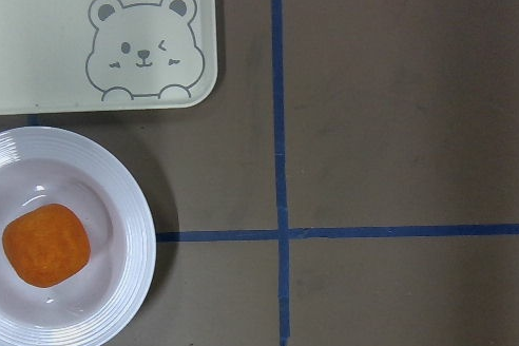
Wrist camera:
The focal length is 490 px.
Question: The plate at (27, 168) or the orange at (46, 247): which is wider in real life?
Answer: plate

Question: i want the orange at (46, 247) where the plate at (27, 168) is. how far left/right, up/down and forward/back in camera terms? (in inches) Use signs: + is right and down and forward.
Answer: (-1.3, -2.9, 1.8)

